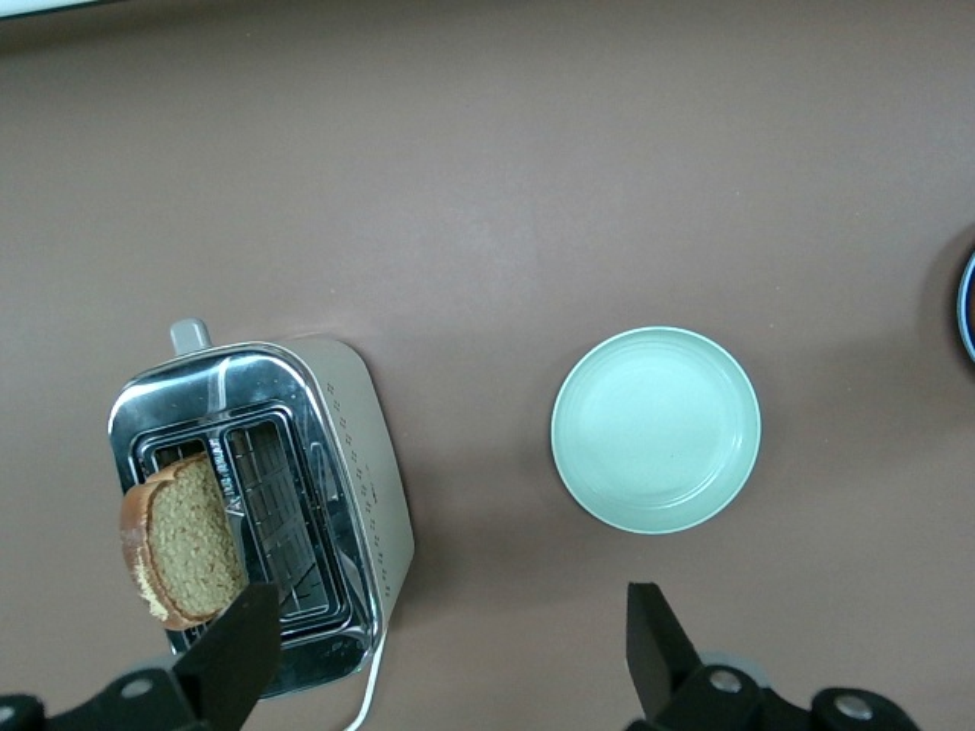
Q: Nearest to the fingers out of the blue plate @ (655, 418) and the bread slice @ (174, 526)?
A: the bread slice
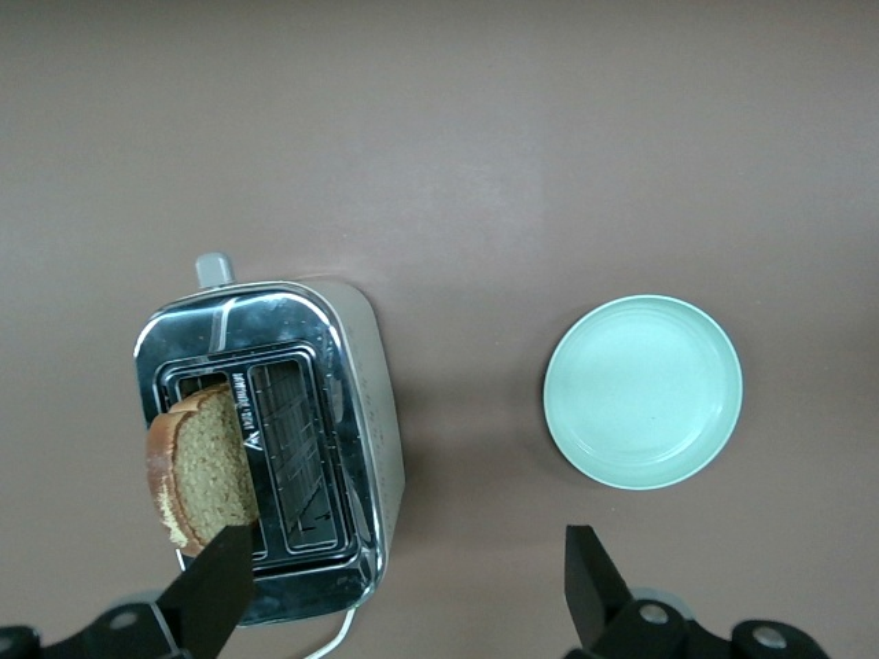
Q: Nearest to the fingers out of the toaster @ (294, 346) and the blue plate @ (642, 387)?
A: the toaster
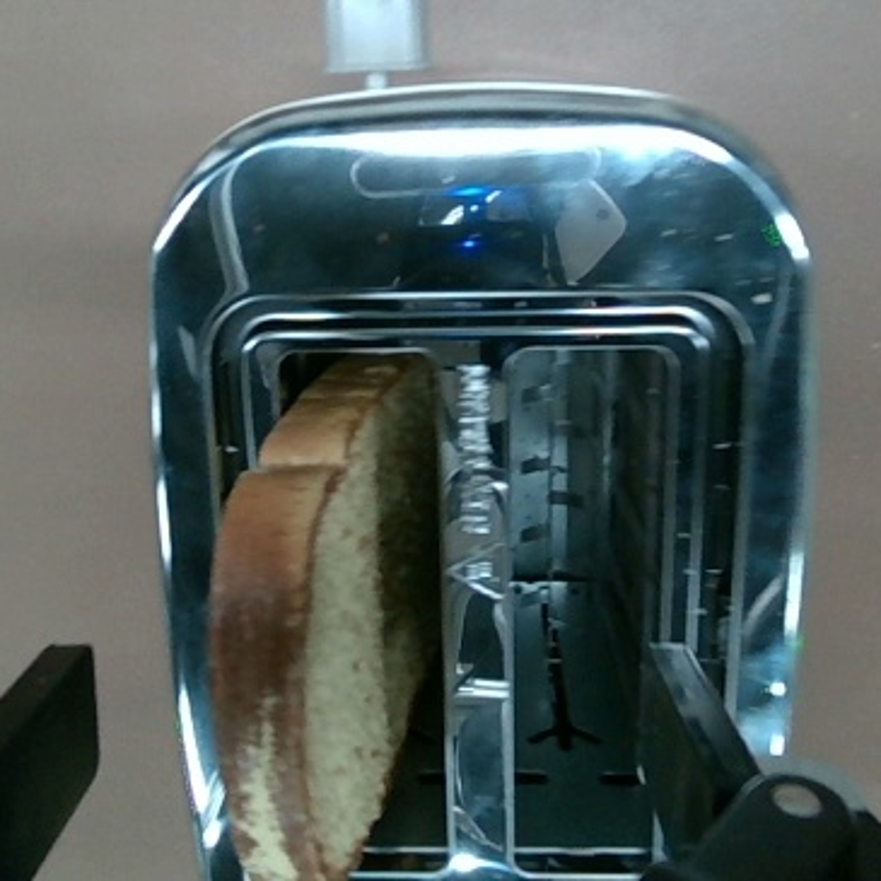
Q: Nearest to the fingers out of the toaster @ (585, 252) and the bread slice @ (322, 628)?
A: the bread slice
